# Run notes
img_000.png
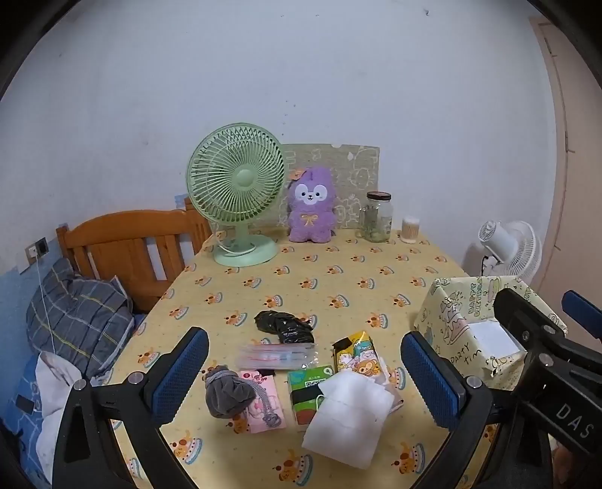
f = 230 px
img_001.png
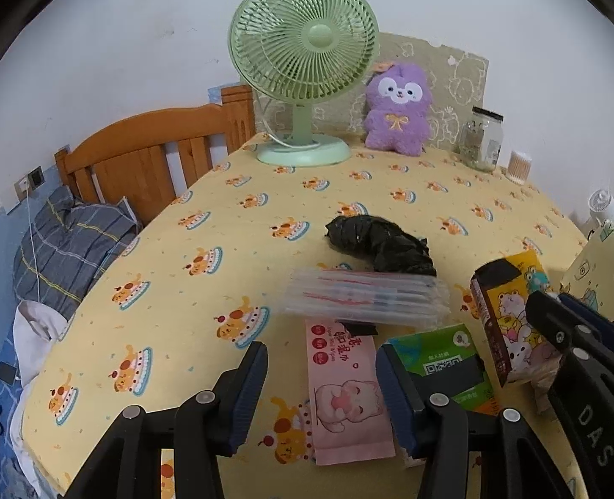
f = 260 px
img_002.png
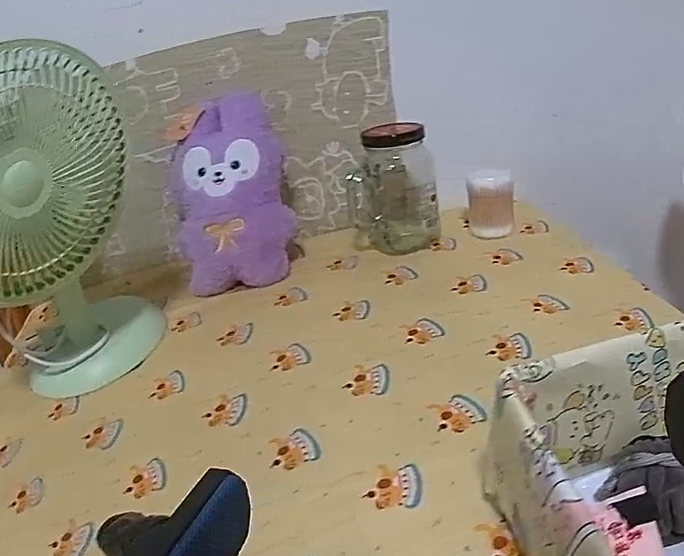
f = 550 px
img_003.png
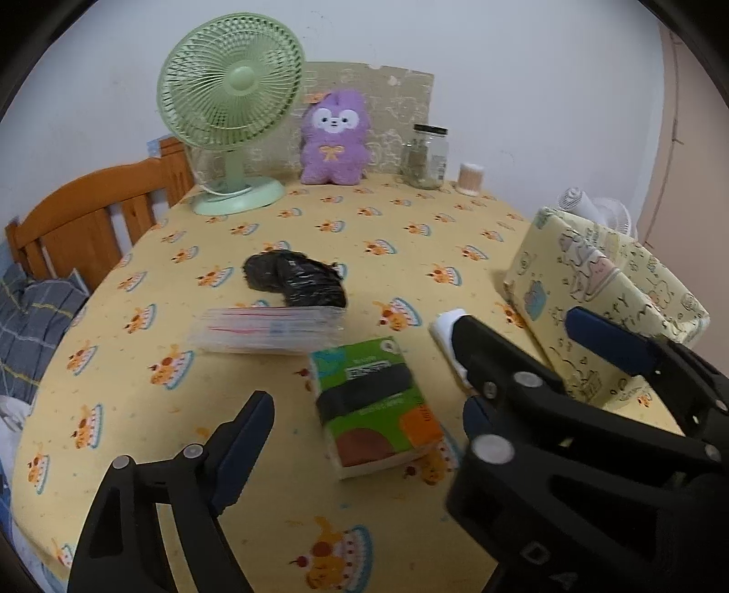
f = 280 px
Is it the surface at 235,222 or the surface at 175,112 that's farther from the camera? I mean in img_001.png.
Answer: surface at 175,112
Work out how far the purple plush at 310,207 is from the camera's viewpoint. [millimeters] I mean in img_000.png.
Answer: 621
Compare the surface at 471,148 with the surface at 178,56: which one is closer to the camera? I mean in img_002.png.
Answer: surface at 178,56
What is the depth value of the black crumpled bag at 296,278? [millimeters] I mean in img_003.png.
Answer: 206
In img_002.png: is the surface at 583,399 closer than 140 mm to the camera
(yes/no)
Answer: no
